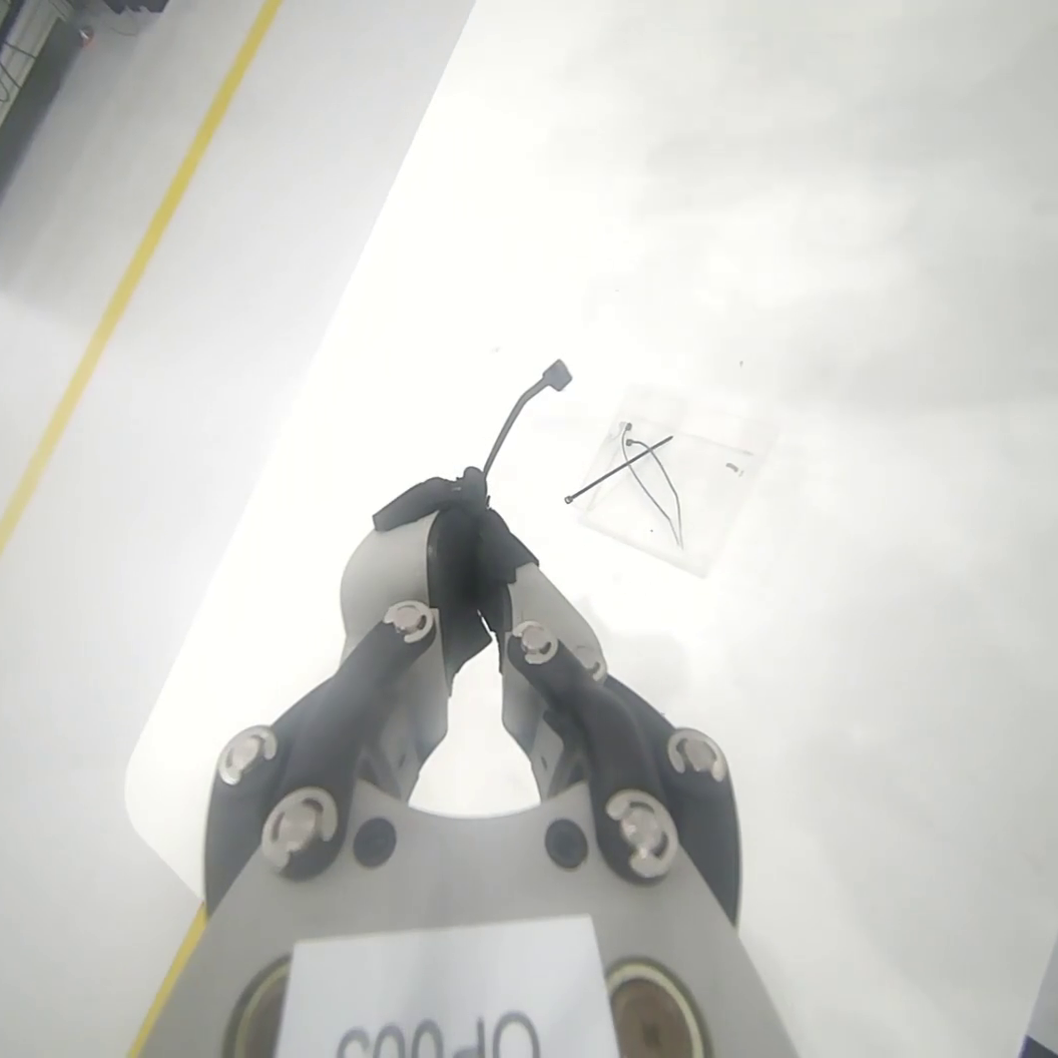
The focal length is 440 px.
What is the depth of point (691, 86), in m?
0.37
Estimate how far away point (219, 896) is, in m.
0.06
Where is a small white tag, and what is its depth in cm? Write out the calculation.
Position in the image: (512, 990)
Edges: (289, 987), (604, 987)
Span in the image = 604 - 289 = 315 px
Actual span ≈ 3.4 cm
Depth = focal length * actual span / span in the image = 440 * 3.4 / 315 = 4.7 cm
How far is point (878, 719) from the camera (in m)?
0.25
